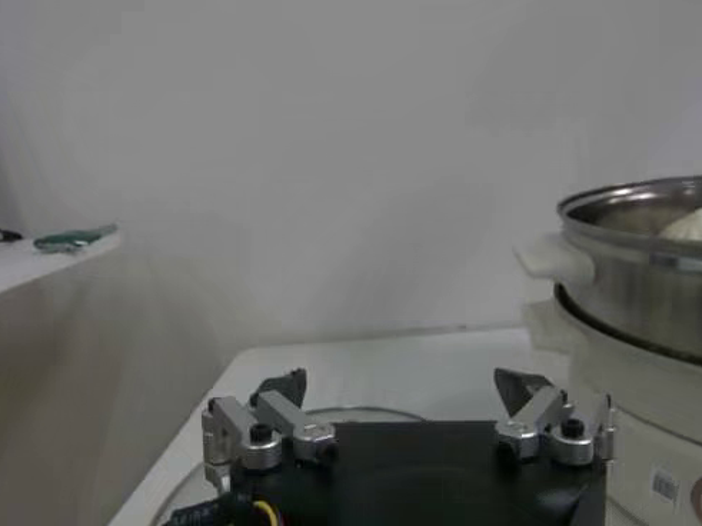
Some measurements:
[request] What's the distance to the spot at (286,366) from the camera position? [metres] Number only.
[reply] 0.649
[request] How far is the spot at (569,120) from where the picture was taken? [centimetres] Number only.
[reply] 60.6
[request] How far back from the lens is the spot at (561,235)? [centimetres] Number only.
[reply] 36.6
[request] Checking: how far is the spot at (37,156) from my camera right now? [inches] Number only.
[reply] 27.9
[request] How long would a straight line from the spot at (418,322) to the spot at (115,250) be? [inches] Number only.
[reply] 18.7
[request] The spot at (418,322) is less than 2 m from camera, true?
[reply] Yes.
